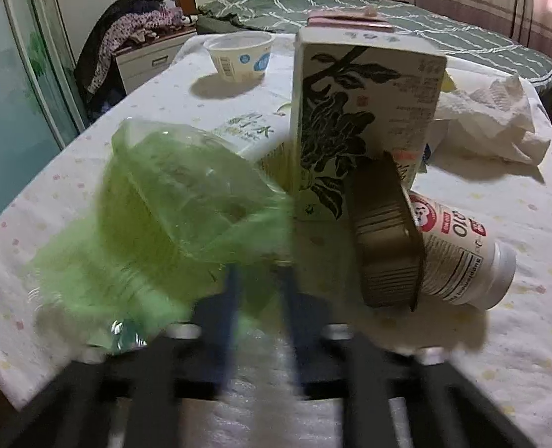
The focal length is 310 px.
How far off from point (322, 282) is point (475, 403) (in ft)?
0.422

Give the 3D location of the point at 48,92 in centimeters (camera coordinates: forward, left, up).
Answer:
(106.0, 109.6, 61.3)

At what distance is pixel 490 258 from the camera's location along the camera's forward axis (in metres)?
0.127

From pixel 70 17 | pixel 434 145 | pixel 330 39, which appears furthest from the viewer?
pixel 70 17

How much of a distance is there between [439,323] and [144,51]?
208.1 cm

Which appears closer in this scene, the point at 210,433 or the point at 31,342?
the point at 210,433

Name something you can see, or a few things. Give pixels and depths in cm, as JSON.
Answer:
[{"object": "brown tray", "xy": [386, 237], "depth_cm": 12.0}, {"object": "leaf-print carton", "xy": [361, 123], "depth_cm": 14.6}, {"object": "white bottle", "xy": [460, 252], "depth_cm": 12.9}, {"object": "green plastic bag", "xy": [173, 202], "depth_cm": 13.3}]

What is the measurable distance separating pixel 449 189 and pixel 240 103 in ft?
0.778

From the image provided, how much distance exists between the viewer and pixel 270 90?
13.51 inches

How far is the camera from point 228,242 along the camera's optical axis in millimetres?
129

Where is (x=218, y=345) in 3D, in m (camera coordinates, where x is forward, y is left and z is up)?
(0.076, 0.015, -0.032)

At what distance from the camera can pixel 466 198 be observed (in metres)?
0.211

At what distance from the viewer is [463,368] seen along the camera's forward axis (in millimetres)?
131

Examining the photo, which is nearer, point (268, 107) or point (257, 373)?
point (257, 373)

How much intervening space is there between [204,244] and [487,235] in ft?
0.467

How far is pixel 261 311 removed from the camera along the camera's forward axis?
16.2cm

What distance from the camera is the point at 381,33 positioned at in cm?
12.9

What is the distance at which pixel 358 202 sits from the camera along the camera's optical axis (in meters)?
0.137
